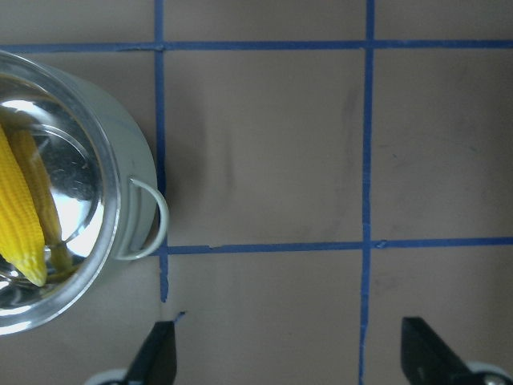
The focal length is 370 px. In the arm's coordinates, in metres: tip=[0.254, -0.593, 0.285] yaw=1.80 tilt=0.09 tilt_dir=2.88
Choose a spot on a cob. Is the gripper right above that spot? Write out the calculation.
Cob: pixel (24, 147)
Where the gripper would land: (260, 237)
Offset right in the image: about -0.242 m
Offset up in the image: about 0.107 m
Image right, in the arm's axes = (cos(yaw), sin(yaw)) = (cos(1.80), sin(1.80)) = (-0.227, 0.974)
Image up, in the arm's axes = (-sin(yaw), cos(yaw)) = (-0.974, -0.227)
Move = offset right * image right + offset up * image up = -0.242 * (-0.227, 0.974) + 0.107 * (-0.974, -0.227) = (-0.049, -0.260) m
Target = tip + move = (0.254, -0.593) + (-0.049, -0.260) = (0.205, -0.853) m
Distance to move = sqrt((-0.049)^2 + (-0.260)^2) = 0.265 m
Lined up (within 0.02 m)? 0.265 >= 0.02, so no
